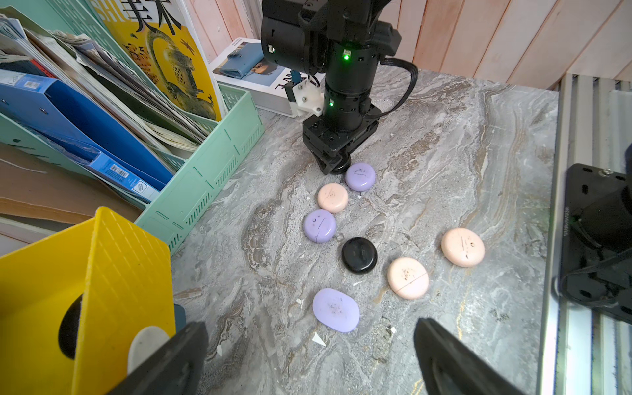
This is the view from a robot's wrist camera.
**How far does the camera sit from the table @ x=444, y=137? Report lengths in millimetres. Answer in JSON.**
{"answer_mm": 399}

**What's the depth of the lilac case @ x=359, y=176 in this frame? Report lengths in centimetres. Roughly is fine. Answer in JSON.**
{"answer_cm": 36}

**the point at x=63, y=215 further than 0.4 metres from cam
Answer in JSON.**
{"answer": false}

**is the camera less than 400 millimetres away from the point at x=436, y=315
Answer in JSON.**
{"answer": true}

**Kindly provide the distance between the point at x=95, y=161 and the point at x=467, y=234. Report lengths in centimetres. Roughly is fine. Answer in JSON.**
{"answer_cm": 46}

